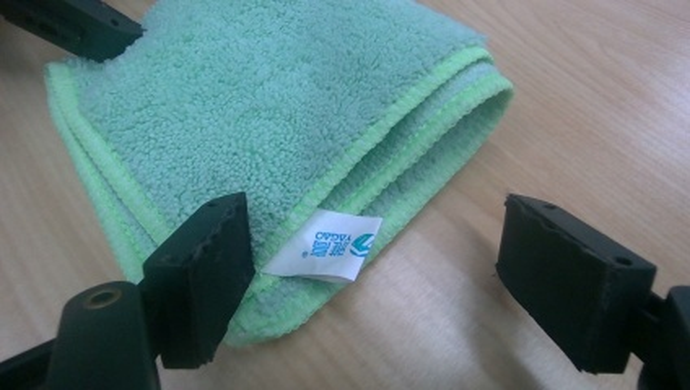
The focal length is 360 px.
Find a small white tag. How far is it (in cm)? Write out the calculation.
Position in the image: (323, 255)
Endpoints: (317, 278), (327, 212)
Size in pixels = sqrt((327 - 317)**2 + (278 - 212)**2) = 67 px
Actual size ~ 1.6 cm
Depth = focal length * actual size / size in pixels = 360 * 1.6 / 67 = 8.6 cm
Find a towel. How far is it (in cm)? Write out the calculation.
Position in the image: (314, 104)
Endpoints: (106, 233), (466, 27)
Size in pixels = sqrt((466 - 106)**2 + (233 - 27)**2) = 415 px
Actual size ~ 11.1 cm
Depth = focal length * actual size / size in pixels = 360 * 11.1 / 415 = 9.6 cm
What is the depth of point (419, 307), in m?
0.101
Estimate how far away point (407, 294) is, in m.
0.103
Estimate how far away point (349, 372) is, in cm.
9.3
